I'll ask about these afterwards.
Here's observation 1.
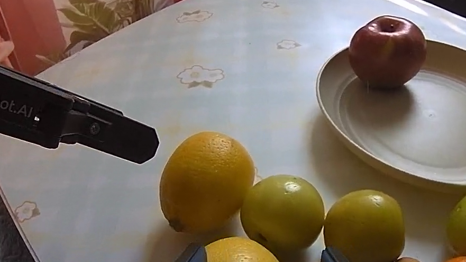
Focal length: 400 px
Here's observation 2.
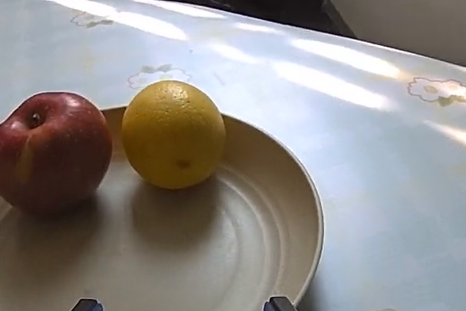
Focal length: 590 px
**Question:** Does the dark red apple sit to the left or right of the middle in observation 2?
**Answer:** Left

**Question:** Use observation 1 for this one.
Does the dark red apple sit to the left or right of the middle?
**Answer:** Right

